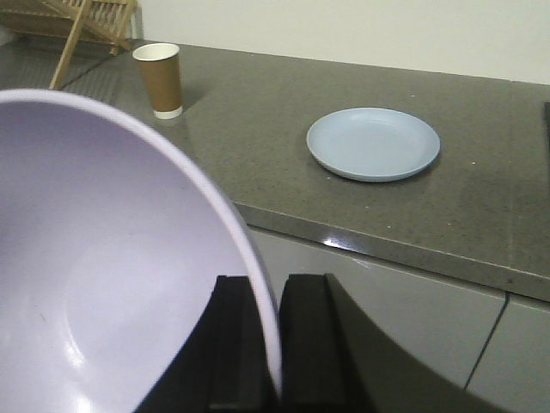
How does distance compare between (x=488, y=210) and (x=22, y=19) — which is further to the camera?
(x=22, y=19)

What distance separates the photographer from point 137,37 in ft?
4.289

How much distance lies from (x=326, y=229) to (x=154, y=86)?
18.37 inches

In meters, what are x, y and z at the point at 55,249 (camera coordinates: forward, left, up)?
(0.159, 0.081, -0.021)

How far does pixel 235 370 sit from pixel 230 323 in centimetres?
1.5

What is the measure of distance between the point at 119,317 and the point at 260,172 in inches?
22.54

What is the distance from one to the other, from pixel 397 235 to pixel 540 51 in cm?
63.0

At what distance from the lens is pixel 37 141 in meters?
0.130

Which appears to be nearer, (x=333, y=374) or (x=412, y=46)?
(x=333, y=374)

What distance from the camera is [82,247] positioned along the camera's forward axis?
16.0 centimetres

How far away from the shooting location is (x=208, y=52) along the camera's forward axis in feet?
3.906

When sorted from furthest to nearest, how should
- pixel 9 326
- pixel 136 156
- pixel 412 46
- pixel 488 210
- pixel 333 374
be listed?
pixel 412 46
pixel 488 210
pixel 9 326
pixel 136 156
pixel 333 374

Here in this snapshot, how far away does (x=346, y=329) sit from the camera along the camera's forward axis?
0.086 m

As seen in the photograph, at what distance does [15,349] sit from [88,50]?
4.141 ft

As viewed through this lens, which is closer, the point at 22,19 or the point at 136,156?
the point at 136,156

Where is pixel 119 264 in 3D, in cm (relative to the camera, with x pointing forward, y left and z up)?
(15.9, 5.8, -2.7)

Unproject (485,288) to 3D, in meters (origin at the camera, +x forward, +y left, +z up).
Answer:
(0.568, -0.279, -0.126)

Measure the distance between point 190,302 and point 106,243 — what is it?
0.039 metres

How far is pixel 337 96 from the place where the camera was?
93.6 cm

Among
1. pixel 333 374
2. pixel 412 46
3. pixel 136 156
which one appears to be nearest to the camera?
pixel 333 374

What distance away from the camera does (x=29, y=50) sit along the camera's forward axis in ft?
4.153

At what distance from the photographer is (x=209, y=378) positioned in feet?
0.246

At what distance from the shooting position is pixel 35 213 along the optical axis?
0.151 m
